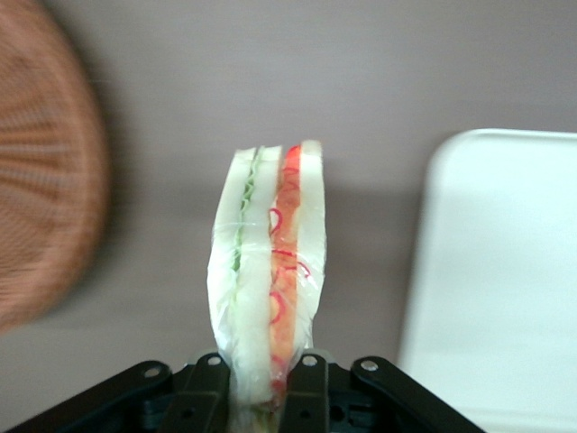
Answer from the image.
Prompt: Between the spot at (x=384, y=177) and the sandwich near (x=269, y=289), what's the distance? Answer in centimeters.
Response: 18.3 centimeters.

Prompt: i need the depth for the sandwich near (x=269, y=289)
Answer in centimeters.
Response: 11.9 centimeters.

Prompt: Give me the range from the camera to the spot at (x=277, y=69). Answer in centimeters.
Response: 25.8 centimeters.

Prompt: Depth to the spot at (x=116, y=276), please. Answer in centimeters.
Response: 30.3 centimeters.

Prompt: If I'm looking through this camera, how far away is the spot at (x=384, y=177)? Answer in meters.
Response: 0.273 meters.

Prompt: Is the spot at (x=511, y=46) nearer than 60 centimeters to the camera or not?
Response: Yes.

